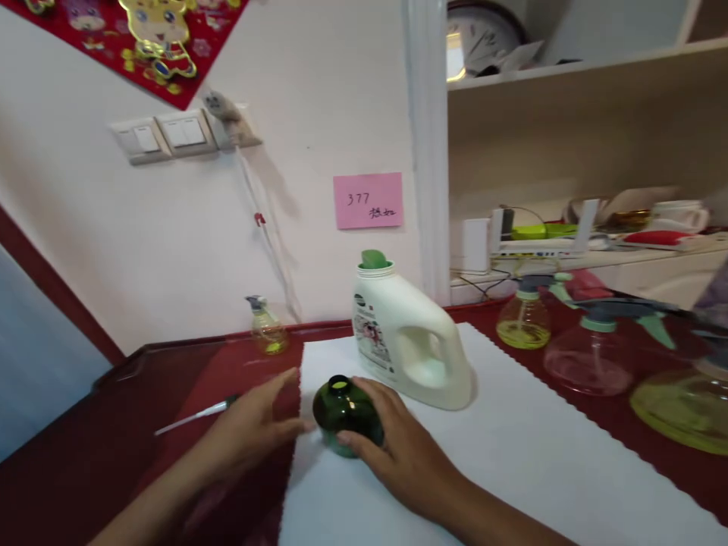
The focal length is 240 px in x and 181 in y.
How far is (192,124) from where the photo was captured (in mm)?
376

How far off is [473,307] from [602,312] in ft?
0.905

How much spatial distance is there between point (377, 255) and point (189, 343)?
0.591 m

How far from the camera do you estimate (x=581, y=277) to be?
68.5cm

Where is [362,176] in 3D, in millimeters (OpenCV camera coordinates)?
(-6, -253, 480)

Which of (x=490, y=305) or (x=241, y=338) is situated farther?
(x=490, y=305)

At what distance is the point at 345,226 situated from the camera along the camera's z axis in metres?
0.515

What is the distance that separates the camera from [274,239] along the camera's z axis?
0.500 metres

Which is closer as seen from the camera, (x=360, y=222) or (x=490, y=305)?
(x=360, y=222)

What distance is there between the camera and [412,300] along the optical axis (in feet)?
1.058

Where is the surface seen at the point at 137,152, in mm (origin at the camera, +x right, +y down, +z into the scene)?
(-415, -294, 376)

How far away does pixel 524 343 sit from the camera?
20.14 inches

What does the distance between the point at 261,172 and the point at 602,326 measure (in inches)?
24.39

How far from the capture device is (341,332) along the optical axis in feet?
1.991

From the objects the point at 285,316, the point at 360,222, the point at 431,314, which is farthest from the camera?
the point at 285,316

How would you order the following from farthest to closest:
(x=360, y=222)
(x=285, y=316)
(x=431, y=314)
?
(x=285, y=316) → (x=360, y=222) → (x=431, y=314)

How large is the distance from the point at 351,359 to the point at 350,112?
611 mm

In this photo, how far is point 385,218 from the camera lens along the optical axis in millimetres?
522

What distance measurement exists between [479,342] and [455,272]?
0.820 ft

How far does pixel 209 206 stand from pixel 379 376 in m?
0.538

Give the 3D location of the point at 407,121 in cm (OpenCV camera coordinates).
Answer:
(7.5, -36.7, 45.6)

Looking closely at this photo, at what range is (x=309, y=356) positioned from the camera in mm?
489

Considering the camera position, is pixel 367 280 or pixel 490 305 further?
pixel 490 305
